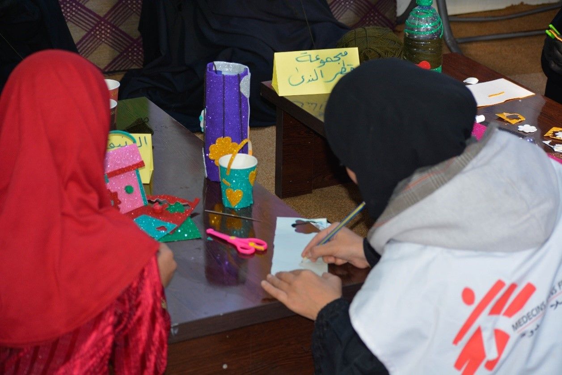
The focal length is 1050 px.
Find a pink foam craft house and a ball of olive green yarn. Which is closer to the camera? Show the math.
Pink foam craft house: pixel (124, 176), depth ~ 166.2 cm
Ball of olive green yarn: pixel (373, 43), depth ~ 234.7 cm
Depths: 166.2 < 234.7
Closer to the camera: pink foam craft house
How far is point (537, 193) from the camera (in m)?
1.363
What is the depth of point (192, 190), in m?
1.751
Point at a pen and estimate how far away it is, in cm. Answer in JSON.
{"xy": [341, 224], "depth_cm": 154.9}
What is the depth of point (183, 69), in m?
3.026
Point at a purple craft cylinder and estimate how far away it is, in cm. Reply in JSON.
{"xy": [225, 107], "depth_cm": 173.3}
